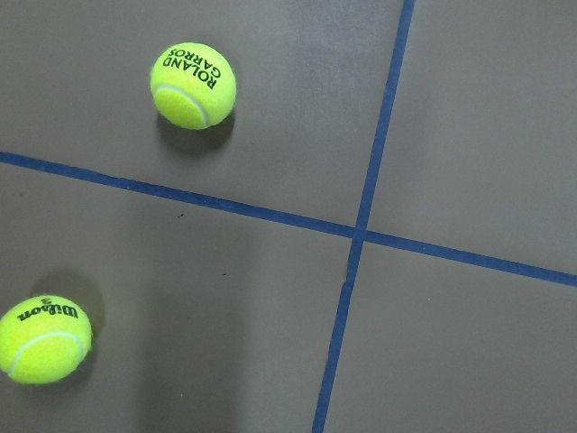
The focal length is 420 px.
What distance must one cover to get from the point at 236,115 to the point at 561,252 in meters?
0.32

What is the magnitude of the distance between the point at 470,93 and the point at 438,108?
32 mm

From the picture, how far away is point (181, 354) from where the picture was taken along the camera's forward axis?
0.37m

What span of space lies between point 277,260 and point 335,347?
93 millimetres

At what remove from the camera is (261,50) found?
1.236ft

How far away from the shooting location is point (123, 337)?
36.7cm

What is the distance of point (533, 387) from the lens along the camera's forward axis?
1.205 ft

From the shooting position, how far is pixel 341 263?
37.0 centimetres

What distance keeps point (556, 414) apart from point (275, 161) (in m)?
0.34

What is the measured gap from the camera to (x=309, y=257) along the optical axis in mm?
370

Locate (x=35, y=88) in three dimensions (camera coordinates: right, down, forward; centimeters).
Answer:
(-22.9, -11.4, 37.5)

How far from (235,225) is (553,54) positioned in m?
0.33

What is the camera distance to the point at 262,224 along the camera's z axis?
0.37 metres

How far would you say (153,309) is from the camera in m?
0.37

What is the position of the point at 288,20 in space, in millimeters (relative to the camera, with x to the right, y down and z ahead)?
(-1, -177, 378)

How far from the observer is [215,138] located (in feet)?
1.23

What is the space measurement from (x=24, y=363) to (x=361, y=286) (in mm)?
269

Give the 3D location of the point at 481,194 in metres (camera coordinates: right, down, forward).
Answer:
(0.172, -0.019, 0.373)
